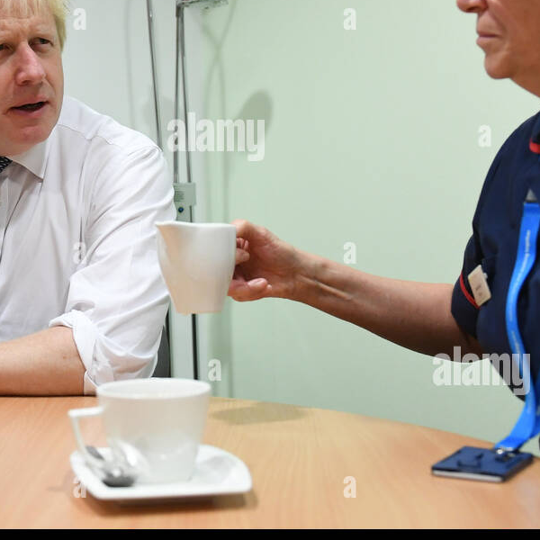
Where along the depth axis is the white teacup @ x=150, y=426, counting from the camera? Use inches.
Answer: ~37 in
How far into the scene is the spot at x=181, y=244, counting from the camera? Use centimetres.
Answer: ~117 cm
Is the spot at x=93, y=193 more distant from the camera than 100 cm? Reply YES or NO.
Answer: YES
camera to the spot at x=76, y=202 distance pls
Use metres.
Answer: ~1.71 m
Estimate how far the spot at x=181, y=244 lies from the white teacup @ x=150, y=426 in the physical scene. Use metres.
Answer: ~0.26 m
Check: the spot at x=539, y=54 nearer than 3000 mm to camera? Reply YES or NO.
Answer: YES
